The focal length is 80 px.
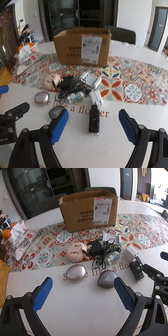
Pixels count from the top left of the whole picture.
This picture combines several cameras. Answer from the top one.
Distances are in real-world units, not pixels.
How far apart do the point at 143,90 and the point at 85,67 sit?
0.883 ft

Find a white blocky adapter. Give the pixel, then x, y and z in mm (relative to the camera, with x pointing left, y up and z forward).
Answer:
(96,97), at (-31, -36, 208)

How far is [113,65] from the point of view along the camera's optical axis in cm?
36.4

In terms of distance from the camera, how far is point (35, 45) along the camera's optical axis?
1.801ft

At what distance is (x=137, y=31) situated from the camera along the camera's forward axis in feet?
3.280

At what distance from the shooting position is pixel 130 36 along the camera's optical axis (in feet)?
2.103

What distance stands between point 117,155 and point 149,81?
0.331 metres

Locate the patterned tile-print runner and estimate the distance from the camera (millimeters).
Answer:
(131, 82), 287 millimeters

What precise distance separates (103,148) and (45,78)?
31.2 cm

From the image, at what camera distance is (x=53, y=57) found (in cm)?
47.6

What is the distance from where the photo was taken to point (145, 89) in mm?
256

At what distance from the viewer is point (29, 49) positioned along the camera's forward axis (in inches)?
16.50

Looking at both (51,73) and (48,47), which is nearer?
(51,73)

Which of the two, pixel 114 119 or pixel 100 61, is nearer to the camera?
pixel 114 119

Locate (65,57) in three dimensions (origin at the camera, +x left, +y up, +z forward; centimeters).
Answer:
(8.7, 12.4, 36.5)

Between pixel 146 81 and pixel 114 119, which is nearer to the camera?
pixel 114 119

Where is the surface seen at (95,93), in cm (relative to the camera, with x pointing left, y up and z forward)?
(-3.1, -2.4, 21.8)

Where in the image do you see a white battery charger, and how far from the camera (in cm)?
[92, 80], 30.1 cm

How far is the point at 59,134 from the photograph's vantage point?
0.077 m

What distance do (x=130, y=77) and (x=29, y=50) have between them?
62.0 centimetres
